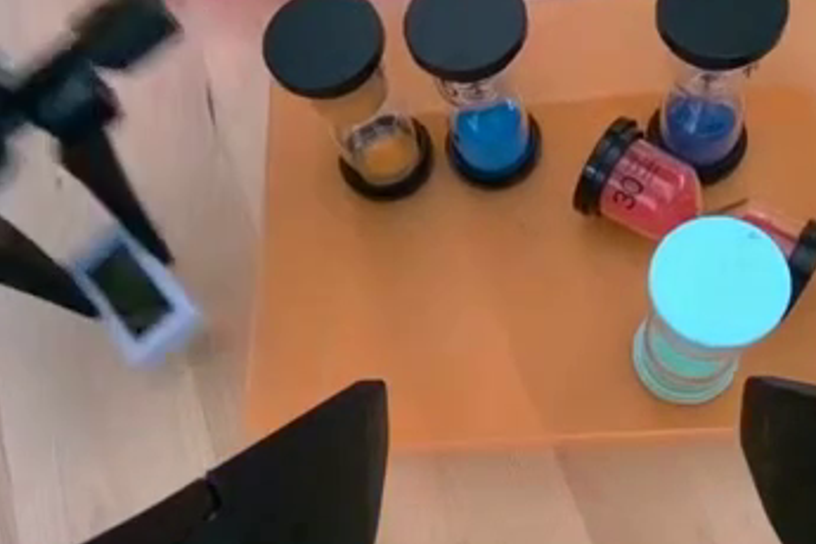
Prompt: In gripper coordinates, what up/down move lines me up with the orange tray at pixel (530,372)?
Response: 4.0 inches down

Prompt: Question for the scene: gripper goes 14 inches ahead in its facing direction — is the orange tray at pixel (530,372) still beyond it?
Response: No

